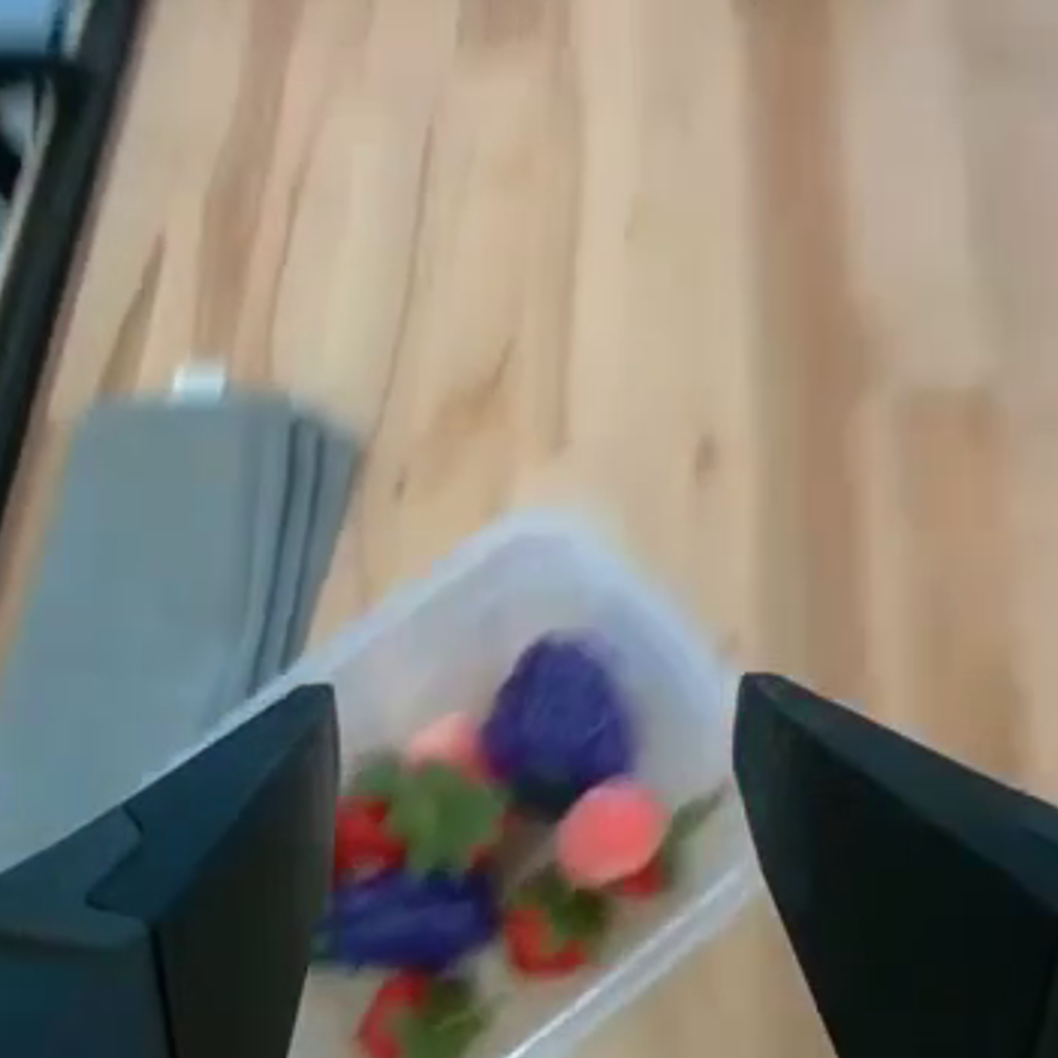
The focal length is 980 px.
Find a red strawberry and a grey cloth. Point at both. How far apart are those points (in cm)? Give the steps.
Red strawberry: pixel (556, 917), depth ≈ 29.2 cm
Grey cloth: pixel (206, 483), depth ≈ 39.6 cm
Offset in the image plane ≈ 18.9 cm
Depth offset = 39.6 − 29.2 = 10.4 cm
Total distance = √(offset in the image plane² + depth offset²) = √(18.9² + 10.4²) = 21.6 cm
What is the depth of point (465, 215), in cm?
44.1
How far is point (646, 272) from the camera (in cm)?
40.9
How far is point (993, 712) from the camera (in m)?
0.318
